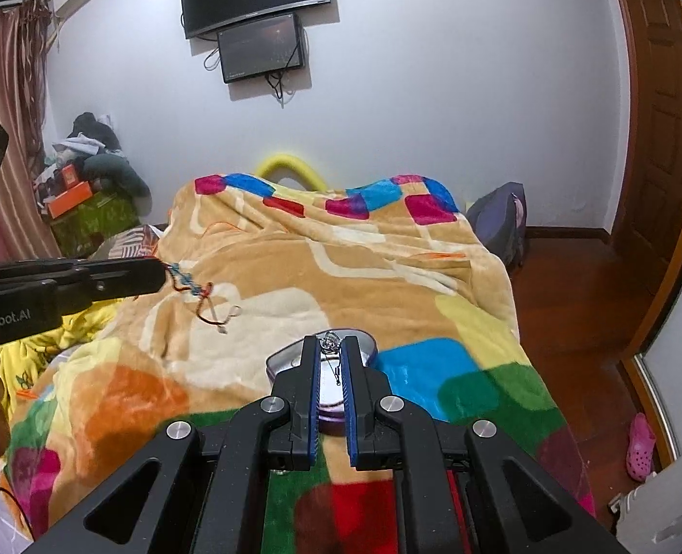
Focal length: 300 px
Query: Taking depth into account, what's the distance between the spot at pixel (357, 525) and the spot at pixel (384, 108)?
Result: The distance of the spot at pixel (357, 525) from the spot at pixel (384, 108) is about 145.8 centimetres.
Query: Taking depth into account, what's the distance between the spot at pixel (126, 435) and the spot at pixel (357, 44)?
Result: The distance of the spot at pixel (126, 435) from the spot at pixel (357, 44) is about 150.5 centimetres.
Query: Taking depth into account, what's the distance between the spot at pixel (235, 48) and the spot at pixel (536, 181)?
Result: The distance of the spot at pixel (235, 48) from the spot at pixel (536, 181) is about 168.7 centimetres.
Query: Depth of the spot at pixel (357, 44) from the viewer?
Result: Judging by eye, the spot at pixel (357, 44) is 105.7 centimetres from the camera.
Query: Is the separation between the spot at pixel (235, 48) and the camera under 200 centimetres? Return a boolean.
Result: True
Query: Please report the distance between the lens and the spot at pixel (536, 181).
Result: The estimated depth of the spot at pixel (536, 181) from the camera is 134.8 centimetres.
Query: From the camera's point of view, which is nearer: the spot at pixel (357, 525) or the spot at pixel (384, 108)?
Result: Out of the spot at pixel (357, 525) and the spot at pixel (384, 108), closest to the camera is the spot at pixel (357, 525).
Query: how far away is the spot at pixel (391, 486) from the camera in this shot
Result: The spot at pixel (391, 486) sits 16.9 centimetres from the camera.
